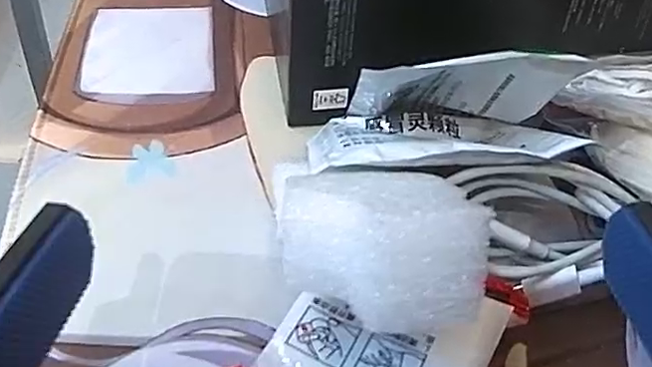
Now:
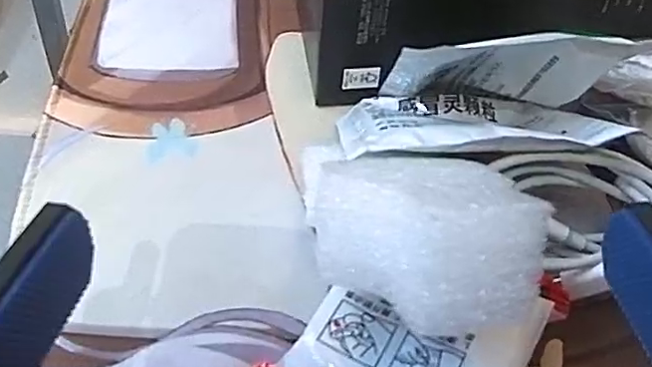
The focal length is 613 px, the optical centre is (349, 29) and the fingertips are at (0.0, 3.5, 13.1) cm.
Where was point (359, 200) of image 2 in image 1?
[319, 211]
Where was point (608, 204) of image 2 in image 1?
[572, 214]
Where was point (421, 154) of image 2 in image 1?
[382, 168]
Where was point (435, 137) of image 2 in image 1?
[395, 152]
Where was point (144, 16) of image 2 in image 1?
[125, 43]
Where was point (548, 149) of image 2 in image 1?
[506, 162]
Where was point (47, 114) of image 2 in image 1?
[32, 137]
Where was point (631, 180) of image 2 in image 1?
[590, 190]
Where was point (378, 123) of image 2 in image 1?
[343, 140]
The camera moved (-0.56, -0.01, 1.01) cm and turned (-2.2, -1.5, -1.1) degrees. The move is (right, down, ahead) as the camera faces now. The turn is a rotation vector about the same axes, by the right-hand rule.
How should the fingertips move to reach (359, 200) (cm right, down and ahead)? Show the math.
In image 1: (319, 211)
Lens distortion: too large to triangulate
Depth by eye ≈ 11.5 cm
Right of the camera = (x − centre x) × depth ÷ focal length = (359 − 349) × 11.5 ÷ 613 = 0.2 cm
Down from the camera = (y − centre y) × depth ÷ focal length = (200 − 29) × 11.5 ÷ 613 = 3.2 cm
From the fingertips = (right, down, depth) − fingertips = (0.2, 3.2, 11.5) − (0.0, 3.5, 13.1) = (0.2, -0.3, -1.6) cm
Would closing now pinch that exact spot? yes
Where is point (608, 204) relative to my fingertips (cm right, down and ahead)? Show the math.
In image 1: (572, 214)
Lens distortion: too large to triangulate
Depth by eye ≈ 16.7 cm
Right of the camera ≈ 7.8 cm
Down from the camera ≈ 5.2 cm
From the fingertips = (right, down, depth) − fingertips = (7.8, 5.2, 16.7) − (0.0, 3.5, 13.1) = (7.8, 1.7, 3.6) cm
Would closing now pinch that exact spot? no
